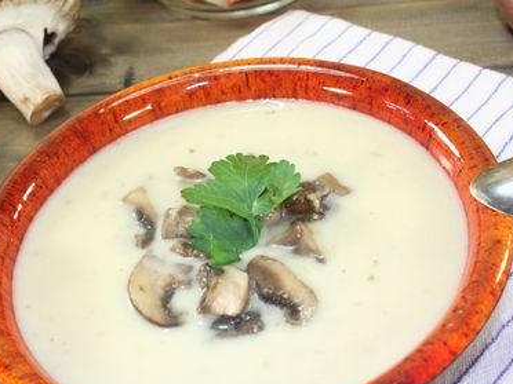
Query: Report the point-to-point distance between the creamy mushroom soup at (283, 357) and the parsley garnish at (237, 204).
Result: Around 7 centimeters.
Query: Is the creamy mushroom soup nearer than 26 centimeters to the camera or not?
Result: No.
Query: nearer the camera? pixel (182, 57) or pixel (230, 230)
Result: Pixel (230, 230).
Query: I need to know which is nearer the camera, pixel (259, 214) or pixel (68, 98).
Result: Pixel (259, 214).
